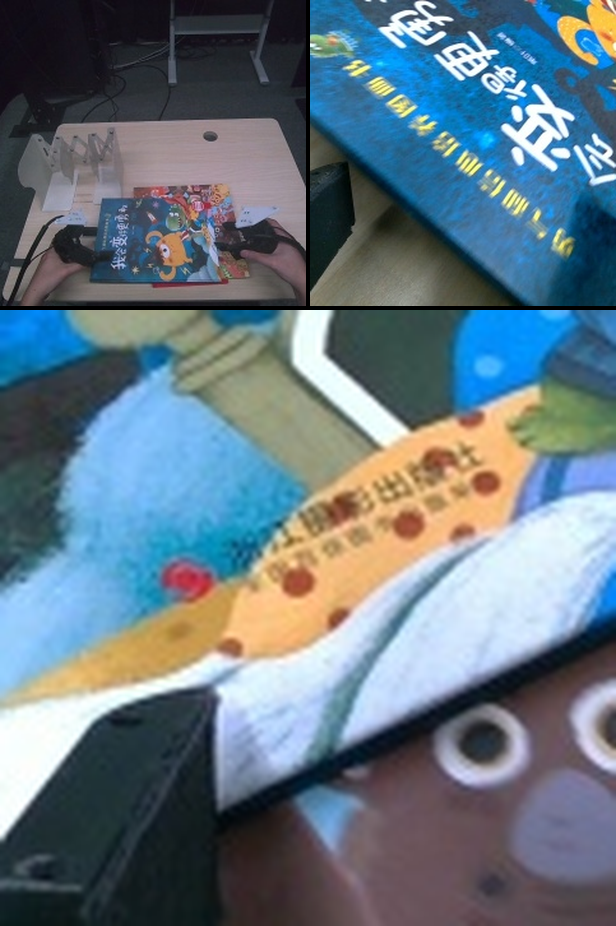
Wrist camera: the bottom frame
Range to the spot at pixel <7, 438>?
12 centimetres
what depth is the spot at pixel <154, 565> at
11 centimetres
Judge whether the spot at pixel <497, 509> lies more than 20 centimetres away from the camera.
No
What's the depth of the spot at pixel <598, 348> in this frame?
13 centimetres
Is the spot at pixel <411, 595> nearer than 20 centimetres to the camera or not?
Yes
